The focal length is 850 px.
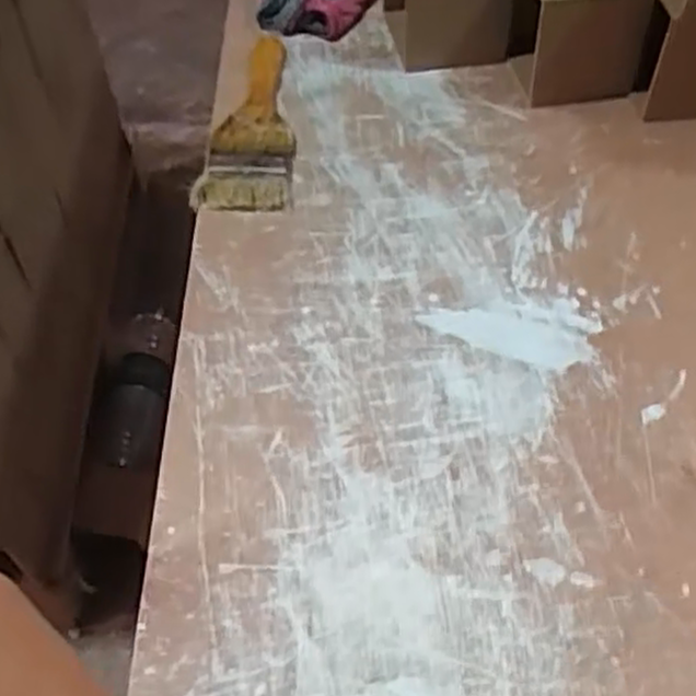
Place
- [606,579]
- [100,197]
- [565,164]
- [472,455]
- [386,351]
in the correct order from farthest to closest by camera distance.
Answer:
[100,197] > [565,164] > [386,351] > [472,455] > [606,579]

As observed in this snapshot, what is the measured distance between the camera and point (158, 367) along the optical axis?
1455mm

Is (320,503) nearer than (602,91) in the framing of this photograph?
Yes

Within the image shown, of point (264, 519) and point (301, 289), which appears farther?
point (301, 289)

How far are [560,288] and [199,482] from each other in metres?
0.333

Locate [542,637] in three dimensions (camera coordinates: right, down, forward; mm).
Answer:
(121, 181, 512)

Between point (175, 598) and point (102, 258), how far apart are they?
1.001 metres

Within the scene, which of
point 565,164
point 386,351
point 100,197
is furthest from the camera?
point 100,197

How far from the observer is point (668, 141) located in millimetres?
825

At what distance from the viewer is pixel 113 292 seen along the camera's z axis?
1.484 meters

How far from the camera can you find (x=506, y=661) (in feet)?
1.652

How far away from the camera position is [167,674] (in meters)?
0.504

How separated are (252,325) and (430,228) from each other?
184mm

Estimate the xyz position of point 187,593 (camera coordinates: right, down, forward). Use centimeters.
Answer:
(-10.2, 15.7, 53.9)

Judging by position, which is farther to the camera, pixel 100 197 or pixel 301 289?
pixel 100 197

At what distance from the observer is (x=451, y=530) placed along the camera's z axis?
0.561 m

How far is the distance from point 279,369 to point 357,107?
326 mm

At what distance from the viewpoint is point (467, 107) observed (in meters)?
0.845

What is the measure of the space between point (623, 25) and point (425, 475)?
1.576 ft

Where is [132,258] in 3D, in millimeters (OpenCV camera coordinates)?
(-382, -157, 1553)

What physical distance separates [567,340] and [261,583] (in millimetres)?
308

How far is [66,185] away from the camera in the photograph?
4.477ft

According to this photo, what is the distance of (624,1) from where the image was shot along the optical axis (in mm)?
775
